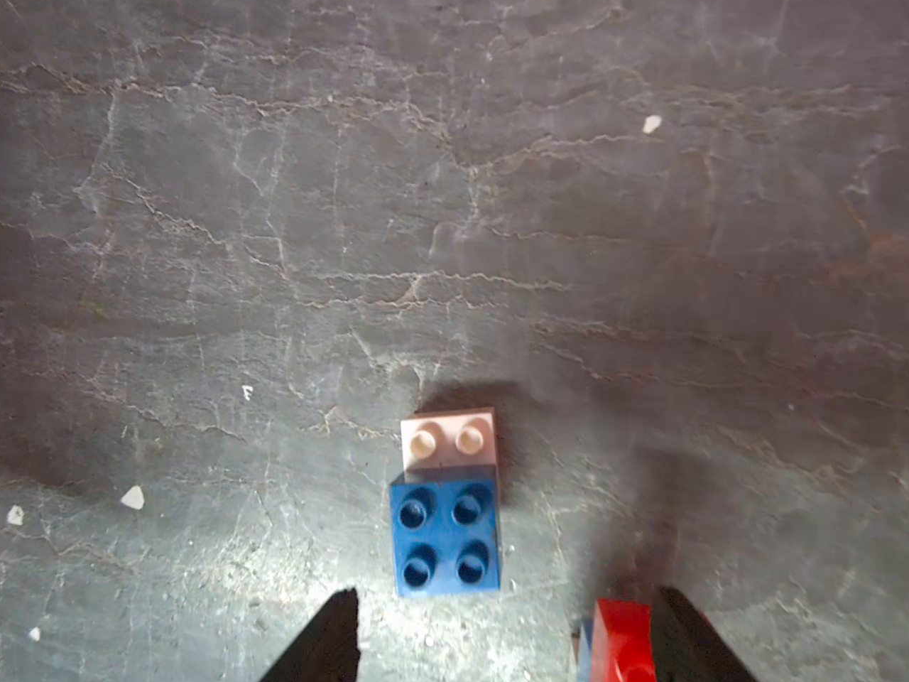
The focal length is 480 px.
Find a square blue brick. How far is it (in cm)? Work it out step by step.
Location: (442, 503)
Opposite edges: (393, 535), (495, 527)
Size in the image = sqrt((495 - 393)**2 + (535 - 527)**2) = 102 px
Actual size ~ 3.1 cm
Depth = focal length * actual size / size in the image = 480 * 3.1 / 102 = 14.6 cm
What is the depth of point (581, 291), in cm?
18.3
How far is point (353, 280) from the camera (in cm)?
18.6
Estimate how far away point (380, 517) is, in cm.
18.5
